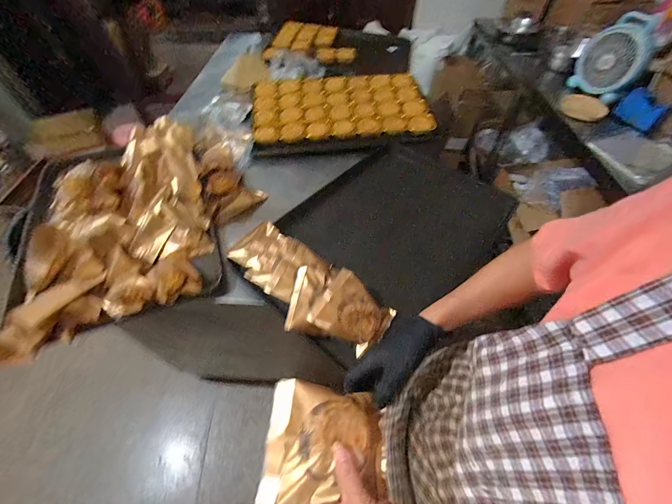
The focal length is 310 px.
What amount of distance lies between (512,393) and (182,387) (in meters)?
1.53

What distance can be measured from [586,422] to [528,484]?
0.07 meters

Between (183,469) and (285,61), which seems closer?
(183,469)

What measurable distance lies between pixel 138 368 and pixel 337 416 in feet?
4.75

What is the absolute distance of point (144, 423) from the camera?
1268mm

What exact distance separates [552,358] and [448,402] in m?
0.19

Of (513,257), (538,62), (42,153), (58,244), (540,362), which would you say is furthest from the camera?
(42,153)

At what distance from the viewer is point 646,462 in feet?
0.51

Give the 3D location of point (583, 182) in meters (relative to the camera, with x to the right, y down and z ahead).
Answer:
(0.858, -0.243, 1.059)

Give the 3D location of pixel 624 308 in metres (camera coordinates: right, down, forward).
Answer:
(0.174, 0.034, 0.184)

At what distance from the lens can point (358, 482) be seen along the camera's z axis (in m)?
0.31

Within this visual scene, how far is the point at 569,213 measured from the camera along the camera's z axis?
110.4 centimetres

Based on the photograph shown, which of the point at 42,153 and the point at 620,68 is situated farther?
the point at 42,153

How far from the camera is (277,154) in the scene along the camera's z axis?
91.3 cm

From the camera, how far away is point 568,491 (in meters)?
0.19

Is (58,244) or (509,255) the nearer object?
(509,255)

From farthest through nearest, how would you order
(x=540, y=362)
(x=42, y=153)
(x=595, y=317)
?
1. (x=42, y=153)
2. (x=540, y=362)
3. (x=595, y=317)

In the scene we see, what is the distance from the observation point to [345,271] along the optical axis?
1.855 ft

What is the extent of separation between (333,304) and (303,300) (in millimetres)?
55

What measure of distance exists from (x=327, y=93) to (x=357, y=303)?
848mm

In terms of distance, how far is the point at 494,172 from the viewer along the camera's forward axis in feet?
5.57

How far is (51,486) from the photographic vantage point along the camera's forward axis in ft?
3.47

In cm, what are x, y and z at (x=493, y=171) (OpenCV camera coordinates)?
(87.4, -44.7, 169.7)
